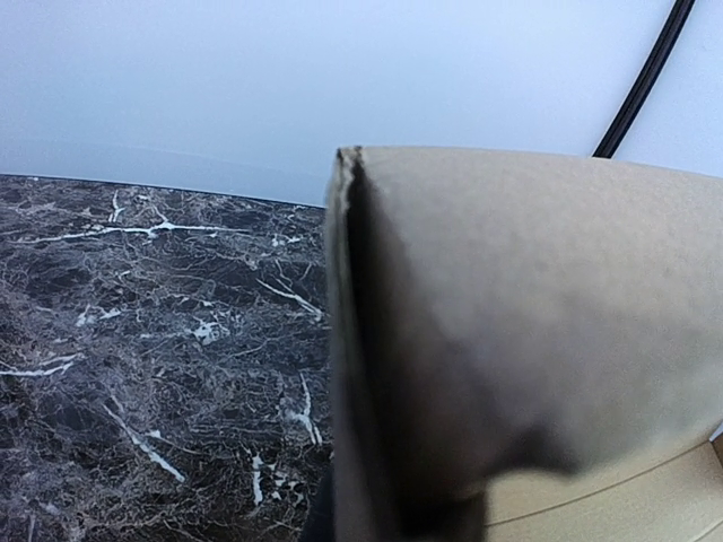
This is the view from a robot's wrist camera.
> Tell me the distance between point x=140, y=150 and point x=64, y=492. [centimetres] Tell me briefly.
The Euclidean distance from point x=140, y=150 to point x=64, y=492 measures 42.8cm.
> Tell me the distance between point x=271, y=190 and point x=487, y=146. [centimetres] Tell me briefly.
The Euclidean distance from point x=271, y=190 to point x=487, y=146 measures 38.2cm.
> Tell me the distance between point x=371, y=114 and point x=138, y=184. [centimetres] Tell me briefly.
The Euclidean distance from point x=371, y=114 to point x=138, y=184 measures 35.0cm.
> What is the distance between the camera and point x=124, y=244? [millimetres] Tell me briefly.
The distance from the camera to point x=124, y=244 is 372mm.
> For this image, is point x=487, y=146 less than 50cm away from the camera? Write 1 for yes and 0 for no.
0
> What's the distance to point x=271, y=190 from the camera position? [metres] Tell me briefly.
The distance from the camera to point x=271, y=190 is 0.566m.
